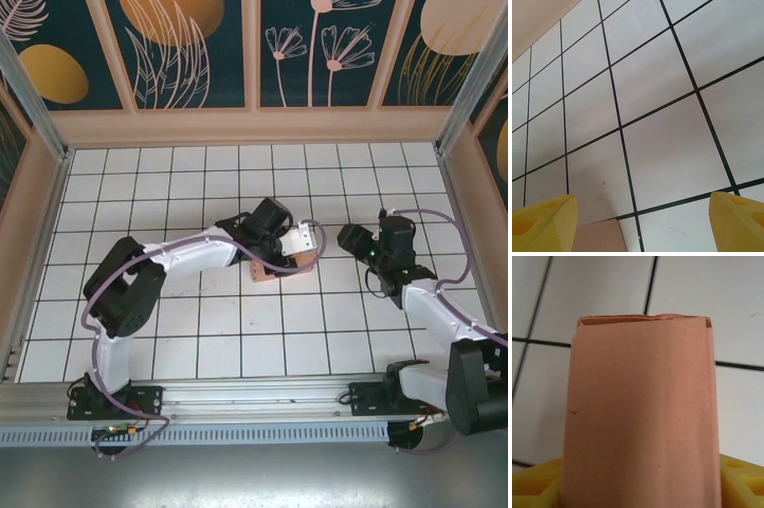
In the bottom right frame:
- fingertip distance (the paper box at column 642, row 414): 38 millimetres
